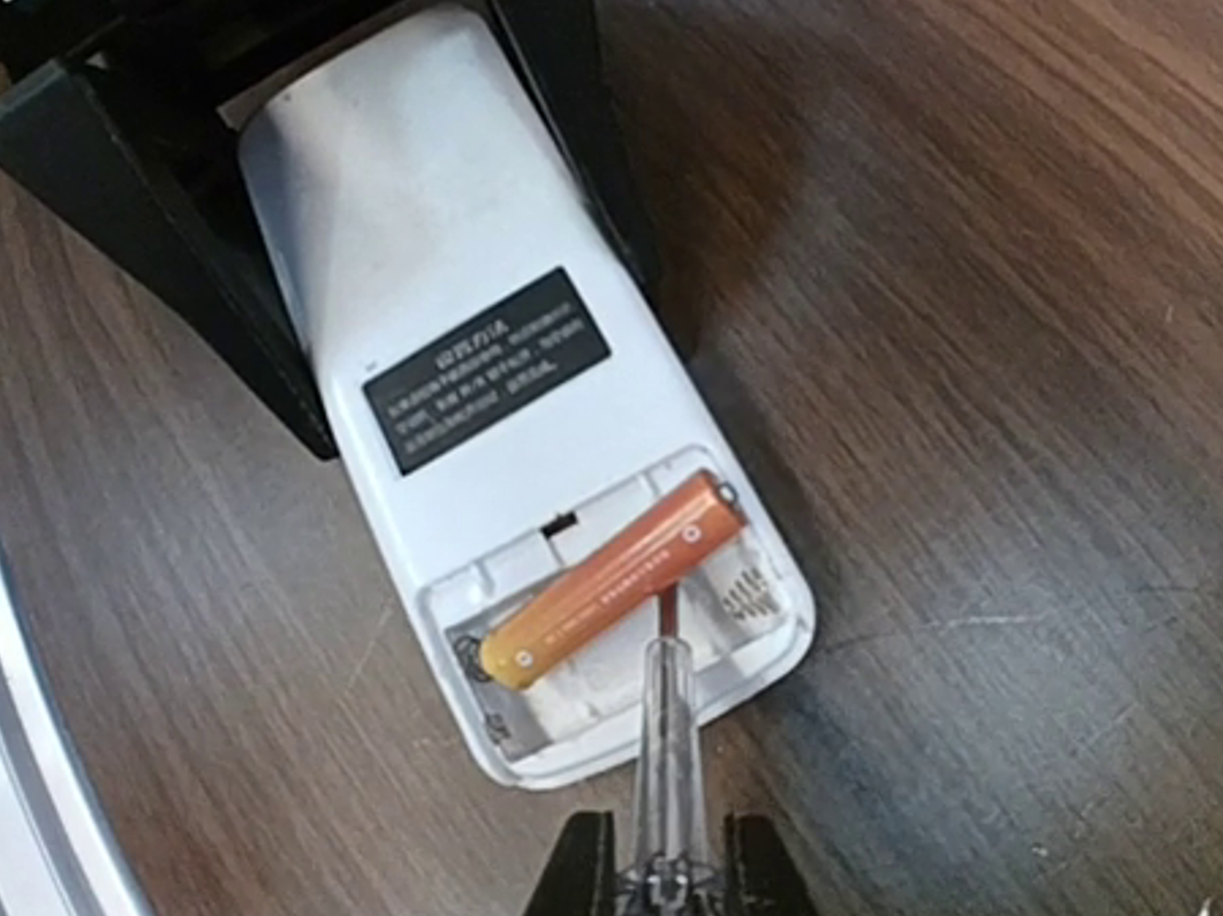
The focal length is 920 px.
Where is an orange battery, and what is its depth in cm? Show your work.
Position in the image: (691, 520)
Opposite edges: (491, 675), (730, 494)
Apparent size = √((730 − 491)² + (675 − 494)²) = 300 px
True size ≈ 4.3 cm
Depth = focal length × true size ÷ apparent size = 920 × 4.3 ÷ 300 = 13.2 cm
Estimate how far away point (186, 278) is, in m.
0.12
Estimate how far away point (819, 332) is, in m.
0.15
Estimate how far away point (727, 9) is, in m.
0.18
